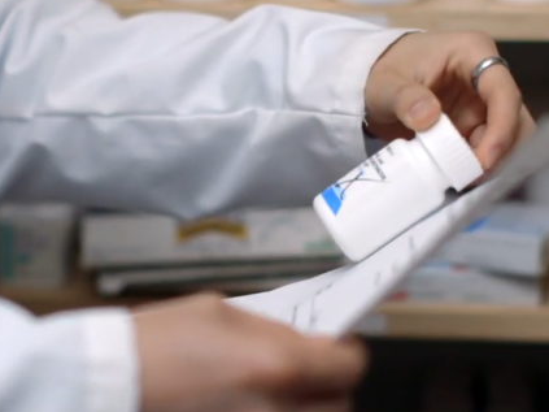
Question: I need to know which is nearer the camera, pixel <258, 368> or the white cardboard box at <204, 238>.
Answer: pixel <258, 368>

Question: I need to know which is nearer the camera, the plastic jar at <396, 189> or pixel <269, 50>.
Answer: the plastic jar at <396, 189>

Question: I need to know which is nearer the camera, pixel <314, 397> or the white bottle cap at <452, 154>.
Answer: pixel <314, 397>

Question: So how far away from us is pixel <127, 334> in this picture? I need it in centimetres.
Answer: 85.9 centimetres

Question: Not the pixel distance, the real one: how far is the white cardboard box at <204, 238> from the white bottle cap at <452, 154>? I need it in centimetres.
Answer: 50.5 centimetres

